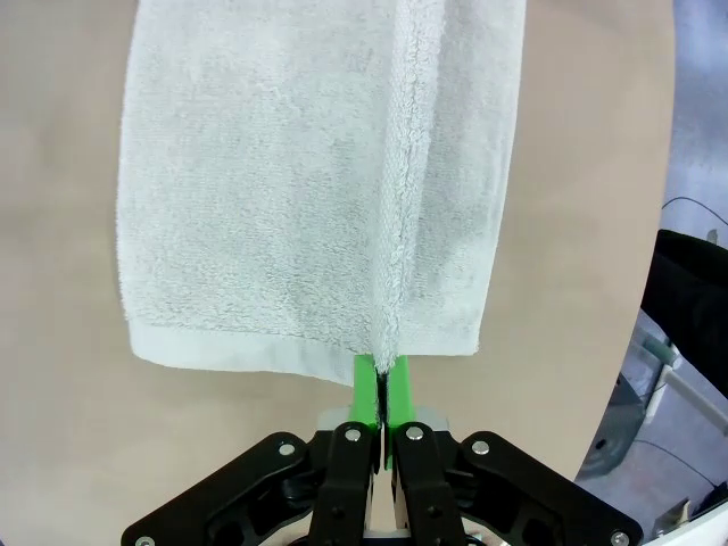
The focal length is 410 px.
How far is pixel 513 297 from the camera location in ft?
0.71

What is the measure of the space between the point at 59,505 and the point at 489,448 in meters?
0.35

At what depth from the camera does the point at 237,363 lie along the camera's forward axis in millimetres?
194

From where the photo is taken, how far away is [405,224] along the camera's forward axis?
14.6 centimetres

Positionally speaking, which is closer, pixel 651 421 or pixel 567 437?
pixel 567 437

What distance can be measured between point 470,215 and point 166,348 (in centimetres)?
16.9

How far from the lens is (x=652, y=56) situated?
17.8 centimetres

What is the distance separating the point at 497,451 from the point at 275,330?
12.1cm

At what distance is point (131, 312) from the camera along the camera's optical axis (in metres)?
0.19

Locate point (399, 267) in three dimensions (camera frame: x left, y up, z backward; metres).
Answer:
(-0.012, 0.005, -0.151)

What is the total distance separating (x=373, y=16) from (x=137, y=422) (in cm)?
26.0

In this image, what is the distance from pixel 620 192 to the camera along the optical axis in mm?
204

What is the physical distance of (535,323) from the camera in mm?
224

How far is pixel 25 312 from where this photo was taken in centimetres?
18.9

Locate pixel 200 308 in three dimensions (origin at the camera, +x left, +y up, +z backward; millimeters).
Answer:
(80, -13, -190)

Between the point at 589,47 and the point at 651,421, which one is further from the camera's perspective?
the point at 651,421

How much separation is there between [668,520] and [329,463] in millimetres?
3139

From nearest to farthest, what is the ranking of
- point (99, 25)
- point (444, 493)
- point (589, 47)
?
point (444, 493) < point (99, 25) < point (589, 47)

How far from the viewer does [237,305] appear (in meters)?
0.19

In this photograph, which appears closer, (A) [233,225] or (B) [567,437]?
(A) [233,225]

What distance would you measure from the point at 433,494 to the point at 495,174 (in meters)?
0.16

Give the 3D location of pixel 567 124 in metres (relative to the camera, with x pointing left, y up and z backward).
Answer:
(-0.106, 0.082, -0.188)

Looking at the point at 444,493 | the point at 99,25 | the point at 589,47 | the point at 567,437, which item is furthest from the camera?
the point at 567,437
